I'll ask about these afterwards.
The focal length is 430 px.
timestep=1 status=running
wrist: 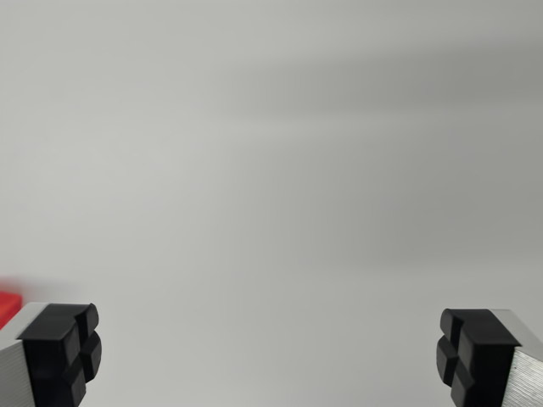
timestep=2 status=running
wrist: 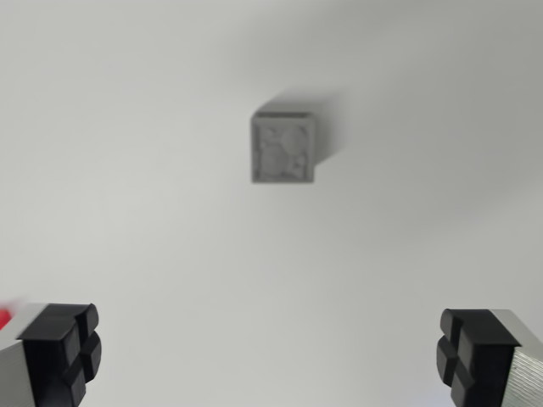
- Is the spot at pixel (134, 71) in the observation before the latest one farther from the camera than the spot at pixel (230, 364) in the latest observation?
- nope
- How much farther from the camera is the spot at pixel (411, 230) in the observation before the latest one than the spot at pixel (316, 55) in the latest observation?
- 7 cm
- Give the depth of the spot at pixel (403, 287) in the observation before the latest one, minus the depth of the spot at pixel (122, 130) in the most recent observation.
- 7 cm
